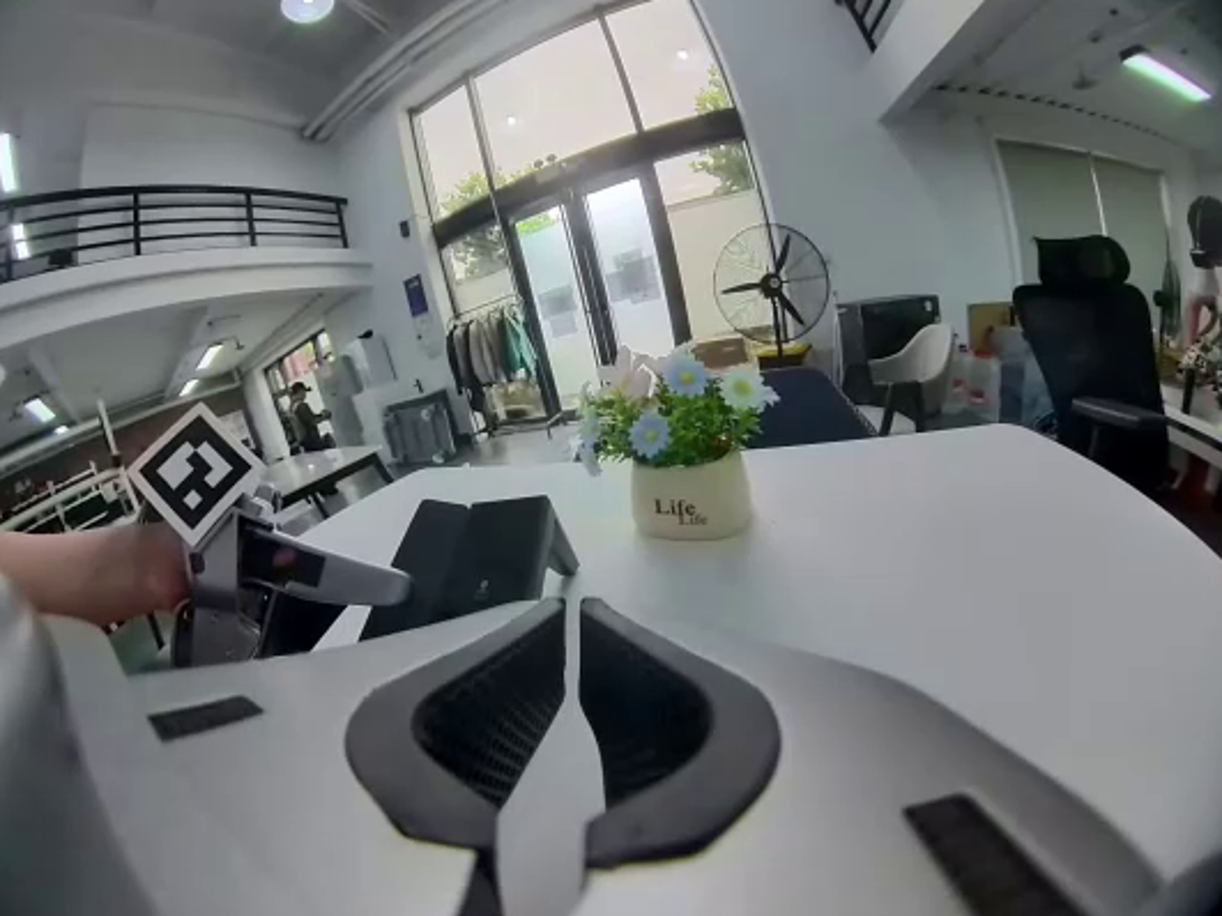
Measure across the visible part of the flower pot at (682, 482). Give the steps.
Physical span ≈ 11.5 cm
Edges: (631, 505), (750, 491)
Apparent span = √((750 - 631)² + (505 - 491)²) = 120 px
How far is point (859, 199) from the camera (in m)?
2.000
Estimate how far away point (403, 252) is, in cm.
358.0
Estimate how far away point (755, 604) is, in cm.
22.2
